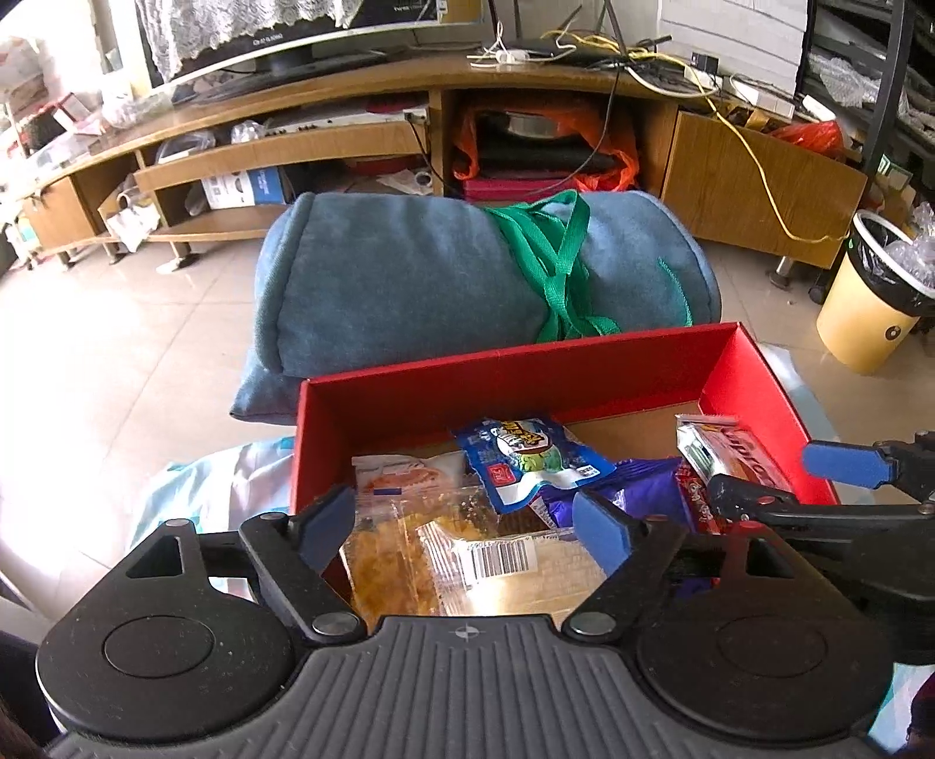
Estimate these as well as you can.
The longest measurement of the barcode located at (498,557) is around three centimetres.
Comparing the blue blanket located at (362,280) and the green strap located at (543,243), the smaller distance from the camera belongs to the blue blanket.
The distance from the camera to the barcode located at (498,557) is seventeen centimetres.
